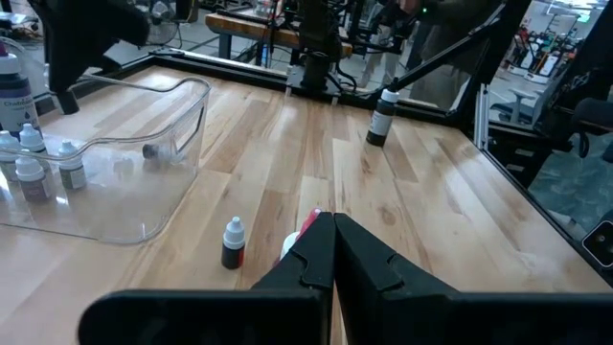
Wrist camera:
Operator: Pushed sideways the short way to the frame's border, which border does the purple-capped bottle near <17, 108> hit, right or left?
Robot: left
Operator: In the camera's image, would moving the purple-capped bottle near <17, 108> straight to the right head it toward the white bottle cap near <235, 228>?
Robot: yes
Operator: Measuring in pixels up from the bottom edge of the photo, is the white bottle cap near <235, 228> at a lesser height than the purple-capped bottle near <17, 108>?
Robot: yes
